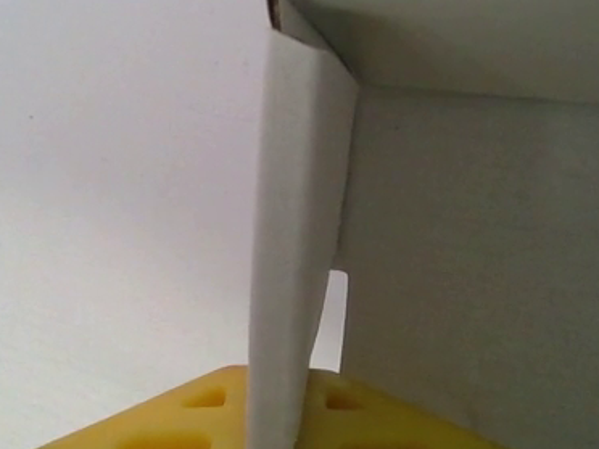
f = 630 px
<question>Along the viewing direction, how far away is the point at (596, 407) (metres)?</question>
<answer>About 0.116 meters.</answer>
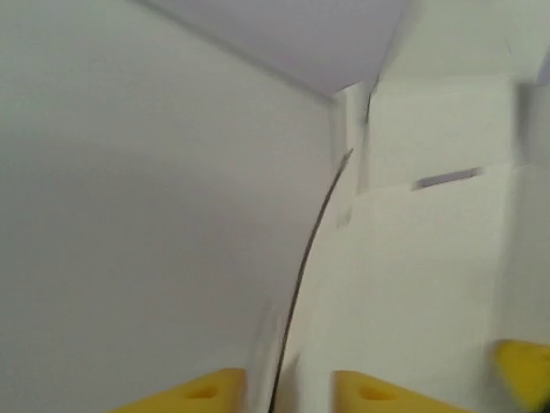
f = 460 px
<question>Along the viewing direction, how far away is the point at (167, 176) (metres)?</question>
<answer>About 0.425 meters.</answer>
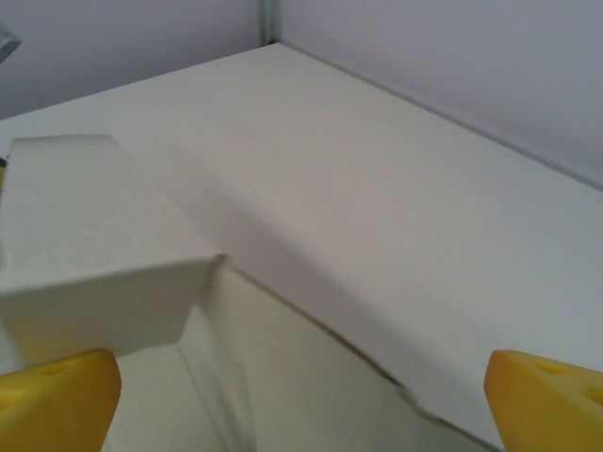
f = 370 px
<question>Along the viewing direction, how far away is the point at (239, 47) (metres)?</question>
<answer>About 0.736 meters.</answer>
